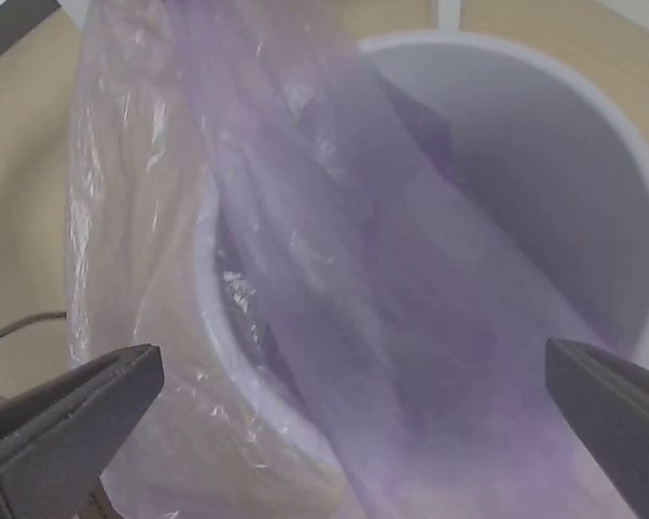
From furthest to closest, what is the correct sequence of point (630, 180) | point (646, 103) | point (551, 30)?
1. point (551, 30)
2. point (646, 103)
3. point (630, 180)

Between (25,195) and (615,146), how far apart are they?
72.4cm

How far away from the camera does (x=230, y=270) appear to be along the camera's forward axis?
0.195 metres

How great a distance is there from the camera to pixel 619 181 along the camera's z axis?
185 millimetres

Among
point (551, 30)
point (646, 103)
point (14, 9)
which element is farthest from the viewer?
point (14, 9)

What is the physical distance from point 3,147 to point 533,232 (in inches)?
31.69

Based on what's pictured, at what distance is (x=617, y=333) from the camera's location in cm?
17.4

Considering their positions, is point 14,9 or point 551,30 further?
point 14,9

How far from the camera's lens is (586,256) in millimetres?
226

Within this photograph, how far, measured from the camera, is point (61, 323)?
1.585ft

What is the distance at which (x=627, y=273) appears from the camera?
18.0cm

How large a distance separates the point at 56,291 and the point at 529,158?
55.0 cm

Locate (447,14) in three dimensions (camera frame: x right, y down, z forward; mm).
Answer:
(131, -250, 374)

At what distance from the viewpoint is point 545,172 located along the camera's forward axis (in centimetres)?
24.7

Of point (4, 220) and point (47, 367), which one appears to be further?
point (4, 220)

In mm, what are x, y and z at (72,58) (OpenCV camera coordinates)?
(-485, -350, 654)

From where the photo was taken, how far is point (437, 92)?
0.806 ft

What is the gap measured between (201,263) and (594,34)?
0.586 m

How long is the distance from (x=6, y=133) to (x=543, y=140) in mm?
824

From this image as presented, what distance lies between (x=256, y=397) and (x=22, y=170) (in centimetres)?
64.6

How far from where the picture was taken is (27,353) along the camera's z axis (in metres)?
0.480

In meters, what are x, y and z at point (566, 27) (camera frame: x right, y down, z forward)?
(0.342, -0.305, 0.463)
